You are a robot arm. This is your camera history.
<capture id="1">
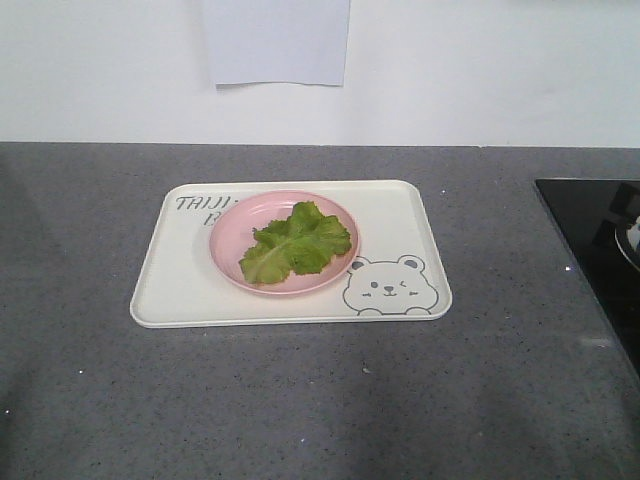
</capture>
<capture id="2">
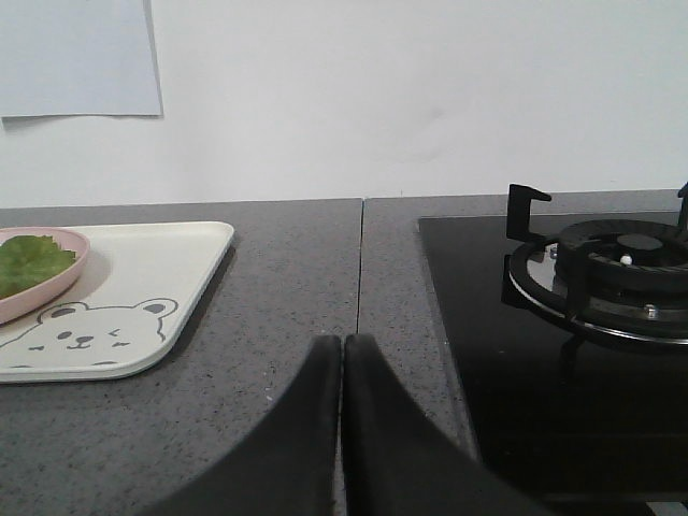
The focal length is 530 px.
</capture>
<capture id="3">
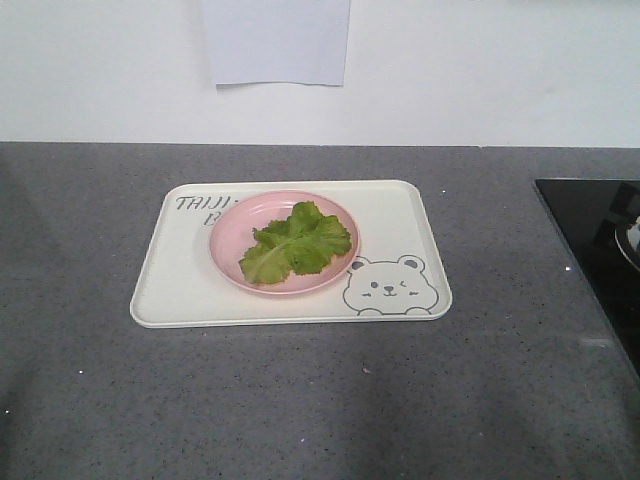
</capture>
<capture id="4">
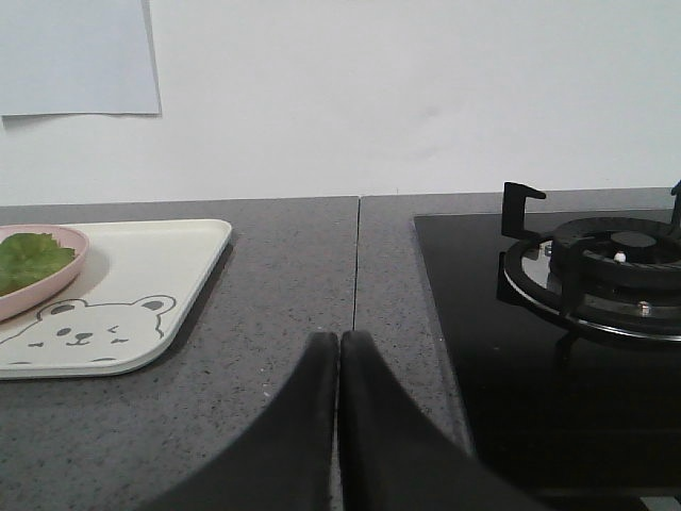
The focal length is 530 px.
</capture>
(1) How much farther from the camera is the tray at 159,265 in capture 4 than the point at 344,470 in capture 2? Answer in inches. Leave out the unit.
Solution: 15.1
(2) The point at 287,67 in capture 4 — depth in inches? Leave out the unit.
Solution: 24.9
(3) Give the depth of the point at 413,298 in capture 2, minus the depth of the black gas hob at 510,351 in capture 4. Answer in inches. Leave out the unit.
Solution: 3.5
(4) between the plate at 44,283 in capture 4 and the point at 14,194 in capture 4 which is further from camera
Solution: point at 14,194 in capture 4
